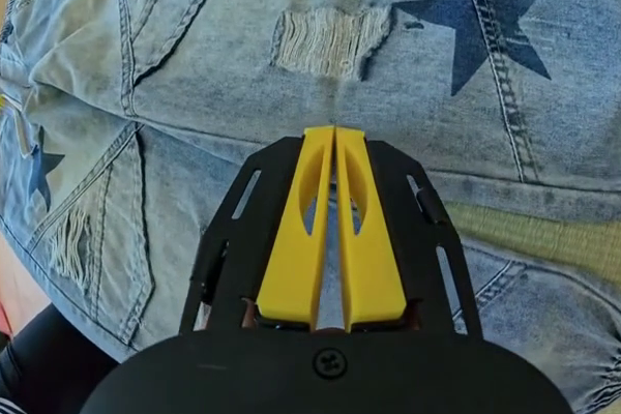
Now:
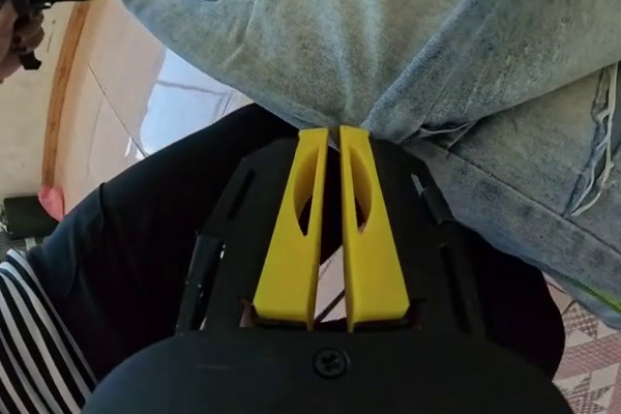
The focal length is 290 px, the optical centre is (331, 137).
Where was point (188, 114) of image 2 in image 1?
hidden
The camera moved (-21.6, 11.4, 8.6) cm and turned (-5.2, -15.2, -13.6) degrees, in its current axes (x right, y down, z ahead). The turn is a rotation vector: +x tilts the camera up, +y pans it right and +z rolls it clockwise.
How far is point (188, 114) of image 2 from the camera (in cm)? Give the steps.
Match in image 1: hidden, so can't triangulate
Depth ≈ 99.6 cm
